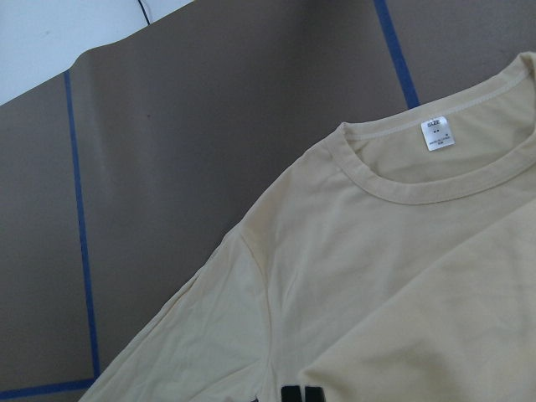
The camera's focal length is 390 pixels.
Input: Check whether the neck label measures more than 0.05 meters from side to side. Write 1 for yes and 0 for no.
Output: 0
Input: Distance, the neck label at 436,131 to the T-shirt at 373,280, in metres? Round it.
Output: Taking depth into account, the neck label at 436,131 and the T-shirt at 373,280 are 0.14 meters apart.
